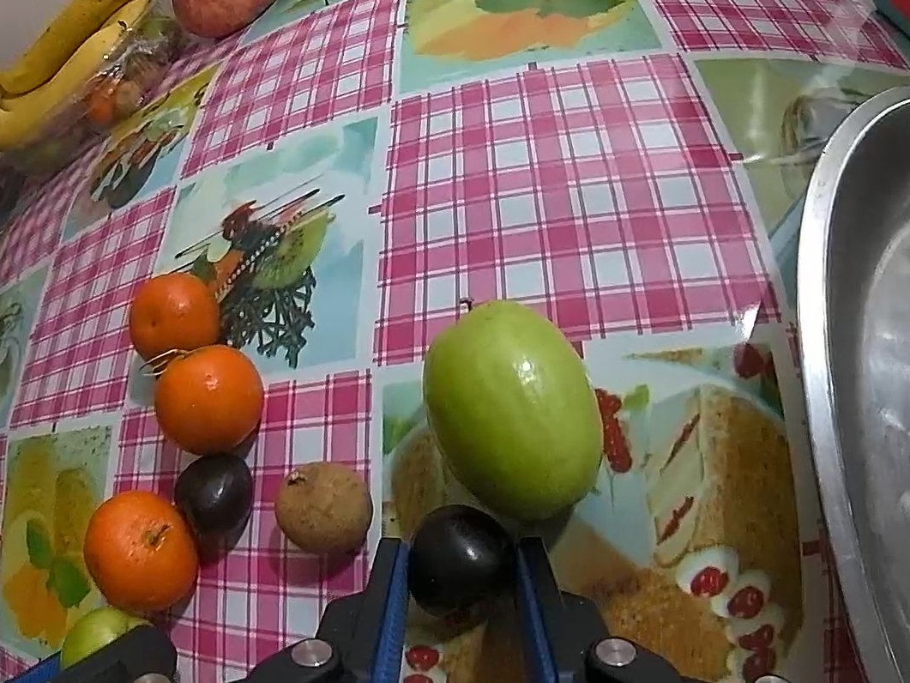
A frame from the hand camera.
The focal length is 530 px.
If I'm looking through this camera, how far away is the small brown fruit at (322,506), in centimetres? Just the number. 13
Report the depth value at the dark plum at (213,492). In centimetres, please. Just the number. 14
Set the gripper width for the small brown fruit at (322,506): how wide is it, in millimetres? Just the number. 26
